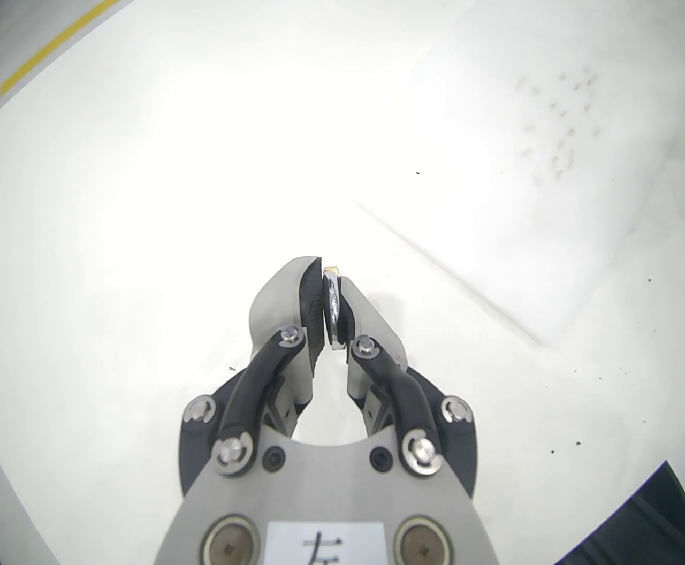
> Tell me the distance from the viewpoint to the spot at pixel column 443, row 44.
Approximately 19.0 cm.
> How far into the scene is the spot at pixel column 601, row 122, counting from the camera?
I'd say 18.0 cm.
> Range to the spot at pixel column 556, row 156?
Looks like 17.9 cm.
